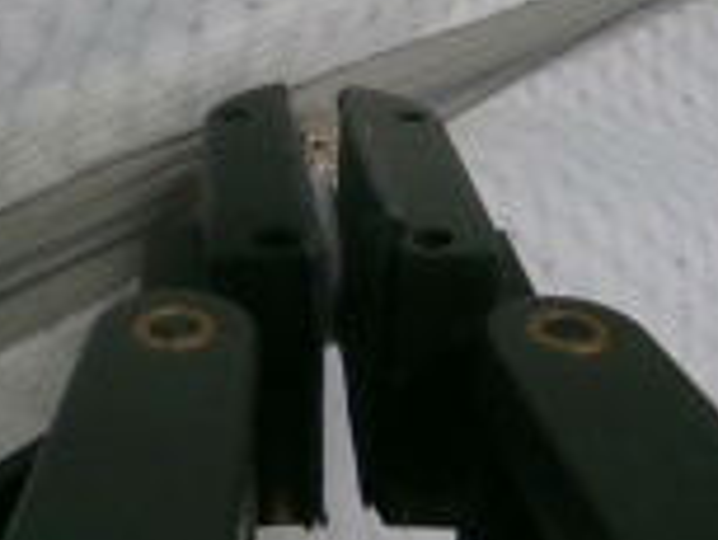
Prompt: Does pixel (274, 396) lie farther from the camera than pixel (279, 21)?
Response: Nope.

Prompt: Give an estimate of the distance between pixel (213, 260) and pixel (574, 321). I need it in cm.
Response: 2.9 centimeters.

Prompt: Pixel (565, 486) from pixel (279, 21), distance in cm?
Response: 7.9 centimeters.

Prompt: camera to pixel (565, 486) distance pls
I need it in cm.
Response: 6.3 centimeters.

Prompt: Camera distance of pixel (213, 260) in cm?
Response: 8.4 centimeters.

Prompt: How far is pixel (574, 321) from me, looking through this camera in cm?
Response: 7.9 centimeters.

Prompt: how far is pixel (457, 382) from pixel (274, 396) in real life
I need it in cm.
Response: 1.6 centimeters.

Prompt: Tell me the distance from the viewpoint to pixel (457, 382). I need it in cm.
Response: 8.5 centimeters.

